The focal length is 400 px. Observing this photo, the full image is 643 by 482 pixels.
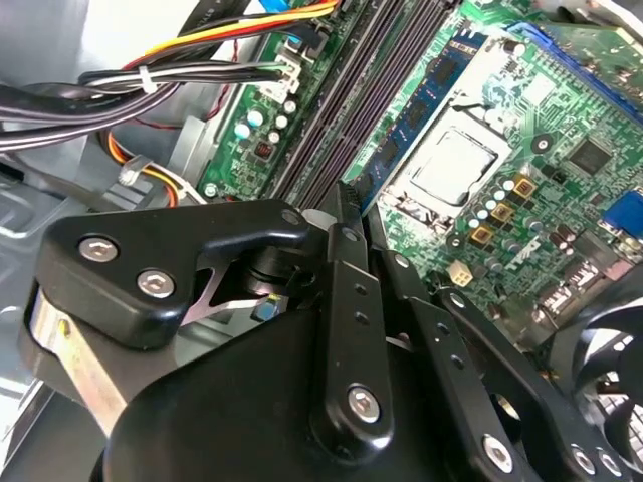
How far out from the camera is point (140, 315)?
0.068 meters

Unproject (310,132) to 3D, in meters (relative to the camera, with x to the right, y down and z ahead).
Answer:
(-0.005, -0.055, 0.207)

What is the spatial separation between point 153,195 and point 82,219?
135 mm

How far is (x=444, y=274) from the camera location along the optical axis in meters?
0.267

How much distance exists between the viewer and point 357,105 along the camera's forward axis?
0.204m

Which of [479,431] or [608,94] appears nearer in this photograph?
[479,431]

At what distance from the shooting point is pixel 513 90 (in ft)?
0.673

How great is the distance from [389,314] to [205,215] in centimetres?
5.6

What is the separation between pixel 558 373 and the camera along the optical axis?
0.217 metres

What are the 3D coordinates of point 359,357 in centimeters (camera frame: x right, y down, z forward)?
(0.7, 2.3, 7.5)

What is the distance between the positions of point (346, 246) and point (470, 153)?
5.16 inches

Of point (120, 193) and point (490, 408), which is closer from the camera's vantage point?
point (490, 408)

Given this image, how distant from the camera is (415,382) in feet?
0.282

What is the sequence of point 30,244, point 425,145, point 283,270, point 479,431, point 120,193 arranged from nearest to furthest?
1. point 479,431
2. point 283,270
3. point 30,244
4. point 120,193
5. point 425,145

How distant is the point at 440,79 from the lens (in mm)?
143

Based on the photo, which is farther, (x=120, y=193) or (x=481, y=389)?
(x=120, y=193)

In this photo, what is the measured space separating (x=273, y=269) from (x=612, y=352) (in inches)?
7.56

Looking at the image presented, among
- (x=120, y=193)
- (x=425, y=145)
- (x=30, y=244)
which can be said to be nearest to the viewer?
(x=30, y=244)

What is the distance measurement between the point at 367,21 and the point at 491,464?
0.586ft

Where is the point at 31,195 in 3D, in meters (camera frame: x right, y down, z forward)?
(-0.167, -0.025, 0.228)

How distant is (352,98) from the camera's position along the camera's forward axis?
0.202 m

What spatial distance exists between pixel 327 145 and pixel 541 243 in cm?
15.4

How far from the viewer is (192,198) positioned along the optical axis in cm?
22.6
